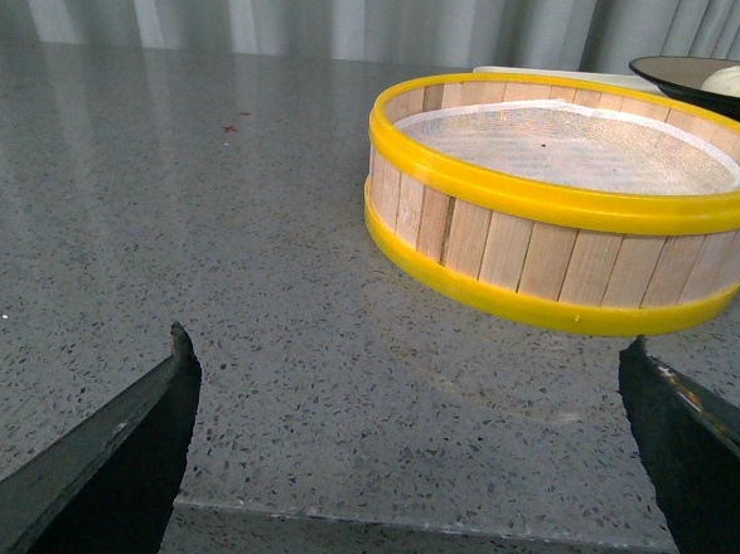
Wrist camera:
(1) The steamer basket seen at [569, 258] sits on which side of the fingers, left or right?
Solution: Right.
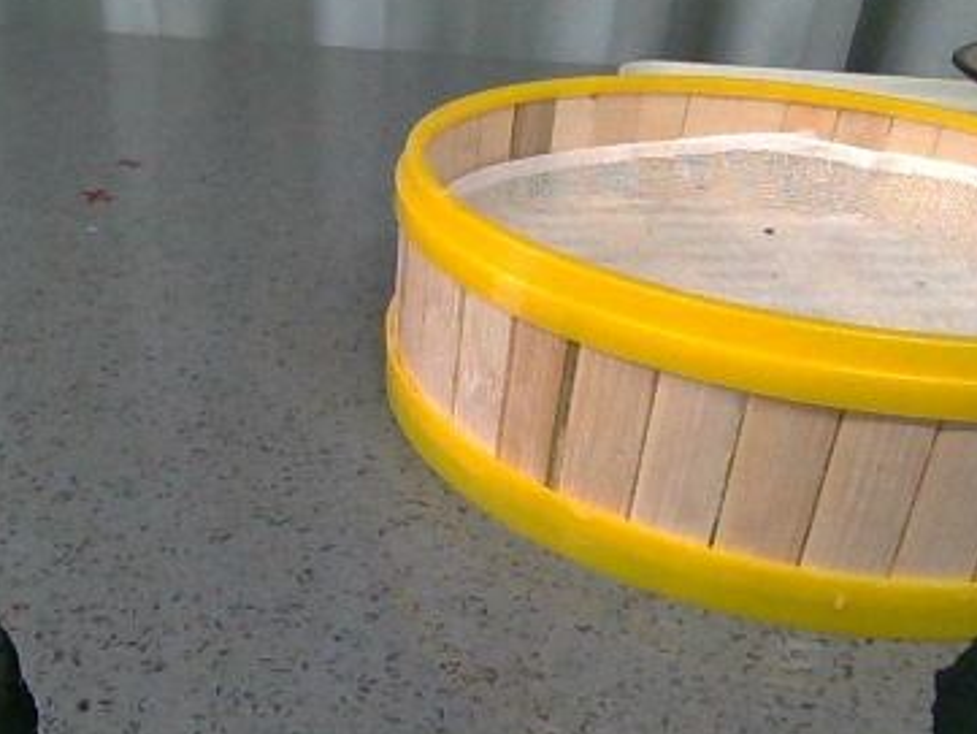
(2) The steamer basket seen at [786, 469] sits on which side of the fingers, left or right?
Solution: Right.
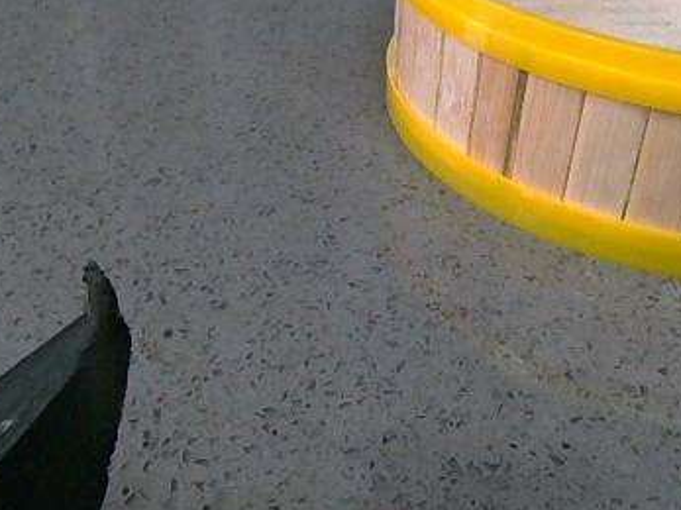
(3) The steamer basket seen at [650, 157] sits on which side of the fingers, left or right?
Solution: Right.
